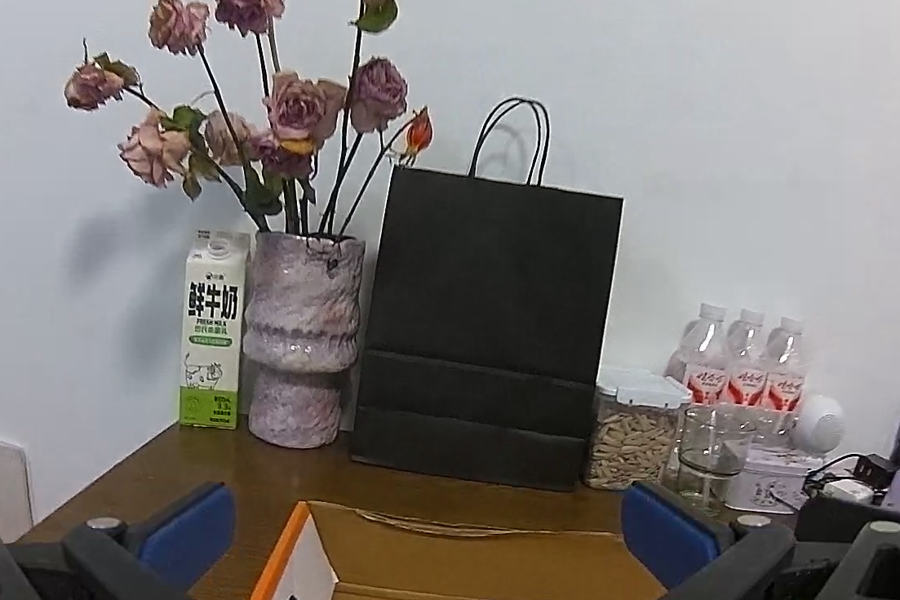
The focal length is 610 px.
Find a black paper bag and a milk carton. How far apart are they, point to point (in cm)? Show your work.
Black paper bag: at (488, 336), depth ≈ 66.1 cm
Milk carton: at (212, 340), depth ≈ 69.6 cm
Difference across the image ≈ 32.2 cm
Depth difference = 69.6 - 66.1 = 3.5 cm
Total distance = sqrt(difference across the image^2 + depth difference^2) = sqrt(32.2^2 + 3.5^2) = 32.4 cm
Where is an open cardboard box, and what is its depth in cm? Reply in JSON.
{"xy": [484, 557], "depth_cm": 42.3}
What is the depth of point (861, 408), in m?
0.748
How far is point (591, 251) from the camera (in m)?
0.633
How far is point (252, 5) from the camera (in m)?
0.470
